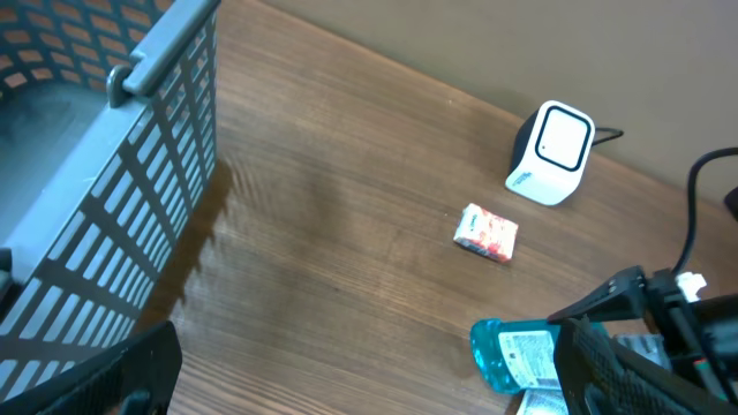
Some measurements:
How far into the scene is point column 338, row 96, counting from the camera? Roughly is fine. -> roughly 56 cm
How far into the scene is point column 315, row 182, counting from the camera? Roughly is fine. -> roughly 49 cm
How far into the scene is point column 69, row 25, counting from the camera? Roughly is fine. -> roughly 36 cm
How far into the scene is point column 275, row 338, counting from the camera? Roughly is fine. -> roughly 40 cm
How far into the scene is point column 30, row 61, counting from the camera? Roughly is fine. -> roughly 40 cm
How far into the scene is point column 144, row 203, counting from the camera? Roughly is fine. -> roughly 26 cm
